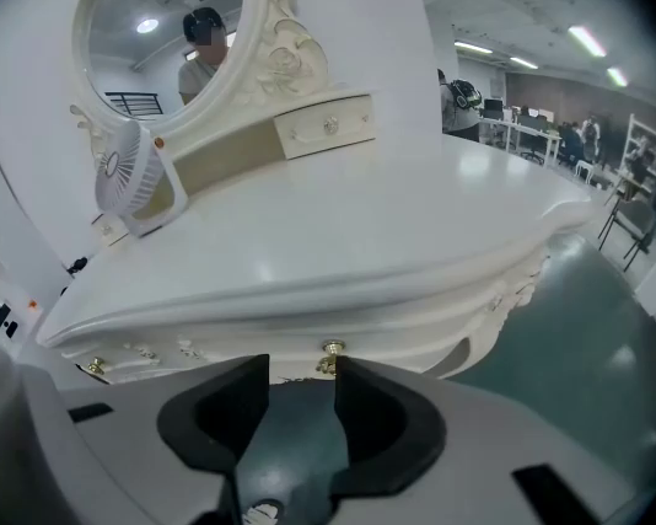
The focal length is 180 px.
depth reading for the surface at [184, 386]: 5 centimetres
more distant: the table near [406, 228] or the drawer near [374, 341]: the drawer
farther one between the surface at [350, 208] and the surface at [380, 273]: the surface at [350, 208]
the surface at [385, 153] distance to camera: 23 centimetres
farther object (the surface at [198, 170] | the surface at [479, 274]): the surface at [198, 170]
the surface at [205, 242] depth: 14 centimetres
